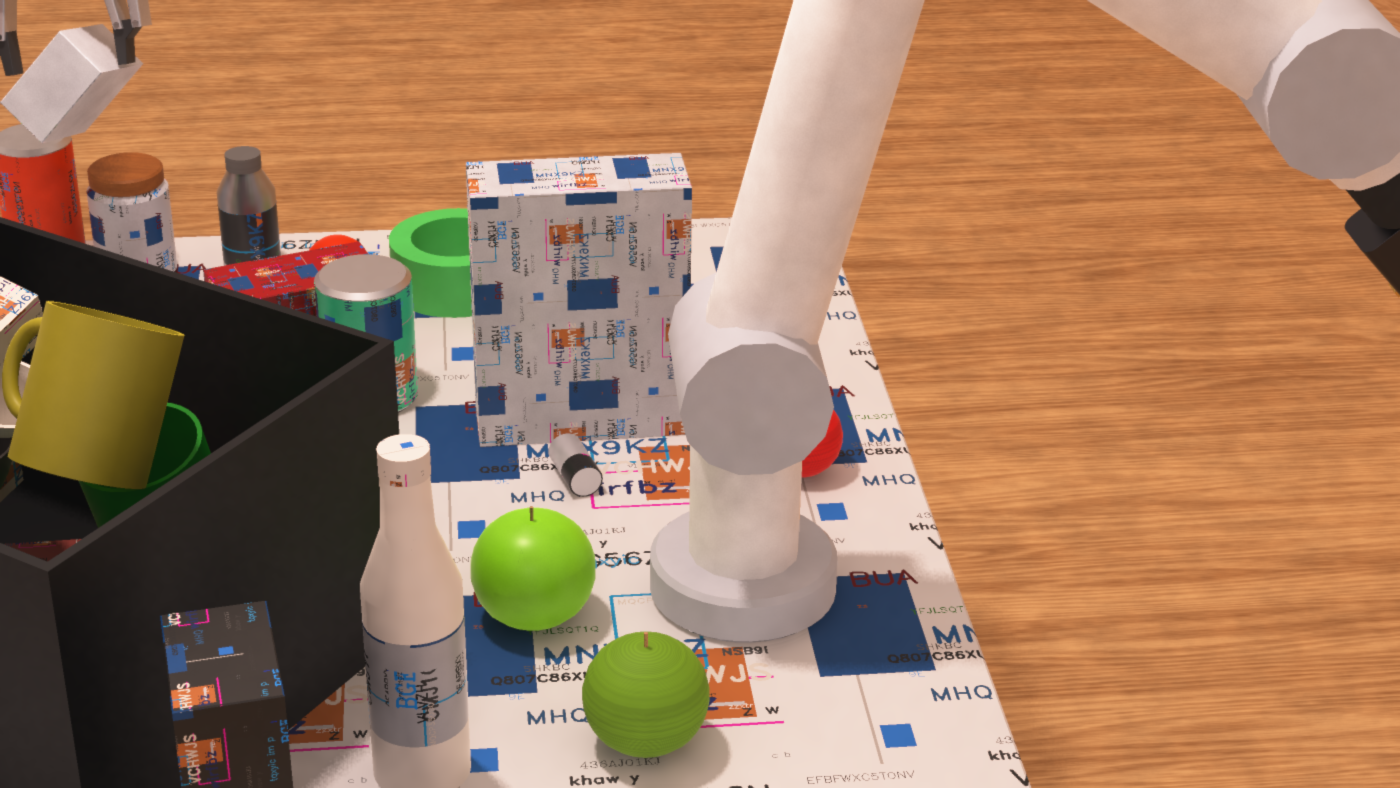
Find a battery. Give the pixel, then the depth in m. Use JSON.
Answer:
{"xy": [575, 465], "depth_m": 1.689}

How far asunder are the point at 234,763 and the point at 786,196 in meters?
0.474

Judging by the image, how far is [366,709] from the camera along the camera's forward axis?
1475mm

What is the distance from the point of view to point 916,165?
3696mm

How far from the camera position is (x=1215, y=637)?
258.9 cm

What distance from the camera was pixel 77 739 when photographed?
1.276 metres

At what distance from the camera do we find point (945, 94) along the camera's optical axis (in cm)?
395.4

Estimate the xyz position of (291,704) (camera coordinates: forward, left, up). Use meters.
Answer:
(1.451, 0.257, -0.195)

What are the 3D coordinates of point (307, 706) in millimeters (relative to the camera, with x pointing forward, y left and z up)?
(1467, 249, -199)

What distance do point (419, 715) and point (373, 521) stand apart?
0.525ft

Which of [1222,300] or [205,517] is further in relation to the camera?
[1222,300]

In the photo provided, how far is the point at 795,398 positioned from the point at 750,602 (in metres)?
0.152

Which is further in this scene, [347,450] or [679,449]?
[679,449]

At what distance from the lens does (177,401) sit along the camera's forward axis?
61.64 inches

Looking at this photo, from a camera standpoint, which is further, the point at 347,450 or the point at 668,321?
the point at 668,321

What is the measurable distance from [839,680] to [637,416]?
0.335m

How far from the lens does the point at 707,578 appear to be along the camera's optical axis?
1546 mm

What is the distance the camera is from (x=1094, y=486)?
286.3cm
